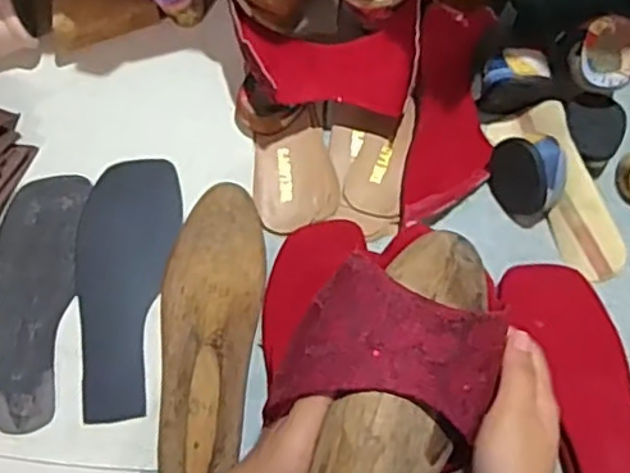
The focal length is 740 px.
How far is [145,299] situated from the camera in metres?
0.579

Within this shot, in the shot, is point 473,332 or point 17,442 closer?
point 473,332

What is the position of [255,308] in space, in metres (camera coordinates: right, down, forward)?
(-0.045, 0.054, 0.556)

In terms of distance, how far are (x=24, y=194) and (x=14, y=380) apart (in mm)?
153

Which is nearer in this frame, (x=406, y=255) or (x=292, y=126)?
(x=406, y=255)

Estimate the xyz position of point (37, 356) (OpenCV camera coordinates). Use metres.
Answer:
(-0.215, 0.093, 0.566)

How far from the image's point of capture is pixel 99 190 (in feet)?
1.995

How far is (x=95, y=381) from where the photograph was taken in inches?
22.12

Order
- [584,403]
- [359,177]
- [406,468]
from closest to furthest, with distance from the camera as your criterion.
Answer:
1. [406,468]
2. [584,403]
3. [359,177]

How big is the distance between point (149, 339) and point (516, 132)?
343 millimetres

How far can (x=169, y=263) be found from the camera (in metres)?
0.579

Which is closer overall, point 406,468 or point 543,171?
point 406,468

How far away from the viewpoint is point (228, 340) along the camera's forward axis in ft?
1.689

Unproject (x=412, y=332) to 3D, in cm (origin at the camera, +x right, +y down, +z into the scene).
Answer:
(5.1, 5.0, 39.0)

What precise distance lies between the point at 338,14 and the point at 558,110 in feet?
0.678

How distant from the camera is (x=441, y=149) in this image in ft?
1.985

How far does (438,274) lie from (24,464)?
0.354 meters

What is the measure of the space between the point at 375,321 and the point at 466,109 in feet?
0.929

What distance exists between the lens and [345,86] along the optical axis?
0.590 meters

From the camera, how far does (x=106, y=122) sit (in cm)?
63.0

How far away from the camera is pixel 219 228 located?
569mm

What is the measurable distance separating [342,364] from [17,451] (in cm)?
30.2

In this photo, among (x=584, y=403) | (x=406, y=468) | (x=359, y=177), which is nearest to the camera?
(x=406, y=468)
